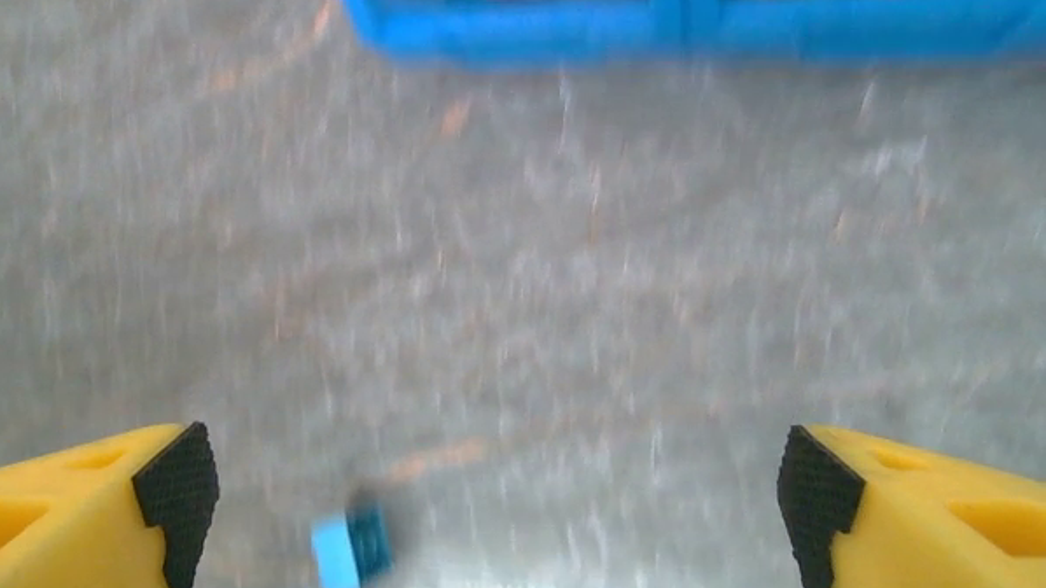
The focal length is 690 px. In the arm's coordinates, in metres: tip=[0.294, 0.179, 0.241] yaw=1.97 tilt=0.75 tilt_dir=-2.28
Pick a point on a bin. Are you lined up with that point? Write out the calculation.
Bin: pixel (523, 30)
Spot straight below the gripper: (693, 378)
Gap right in the picture ≈ -0.057 m
Gap up in the picture ≈ 0.149 m
Picture right, in the arm's axes = (cos(yaw), sin(yaw)) = (cos(1.97), sin(1.97)) = (-0.389, 0.921)
Picture up, in the arm's axes = (-sin(yaw), cos(yaw)) = (-0.921, -0.389)
Move = gap right × picture right + gap up × picture up = -0.057 × (-0.389, 0.921) + 0.149 × (-0.921, -0.389) = (-0.115, -0.110) m
Target = tip + move = (0.294, 0.179) + (-0.115, -0.110) = (0.179, 0.069) m
Distance to move = √((-0.115)² + (-0.110)²) = 0.159 m
Lined up (within 0.02 m)? 0.159 ≥ 0.02, so no
